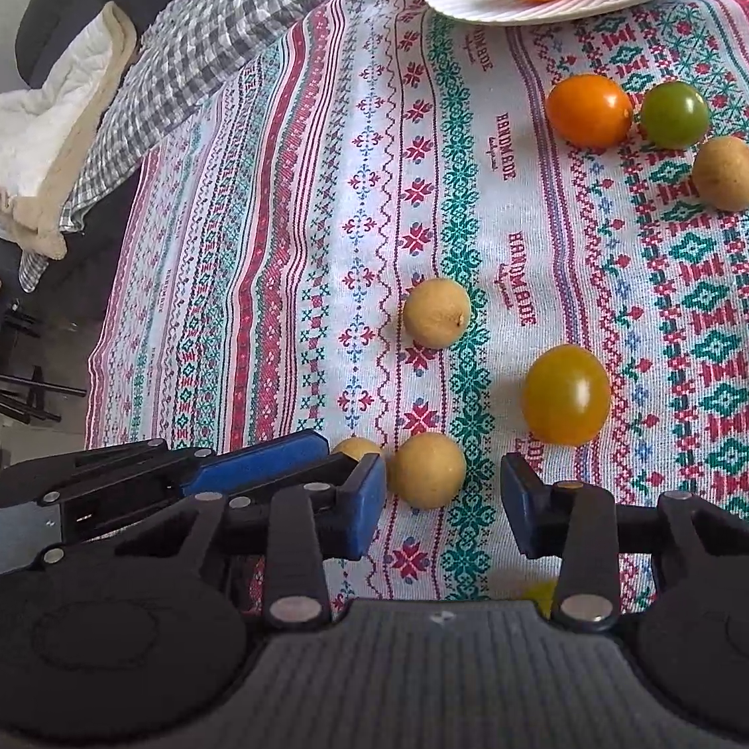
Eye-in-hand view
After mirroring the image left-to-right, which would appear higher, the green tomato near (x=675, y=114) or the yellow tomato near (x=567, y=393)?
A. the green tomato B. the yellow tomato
A.
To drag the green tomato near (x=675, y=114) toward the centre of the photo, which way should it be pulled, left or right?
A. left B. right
A.
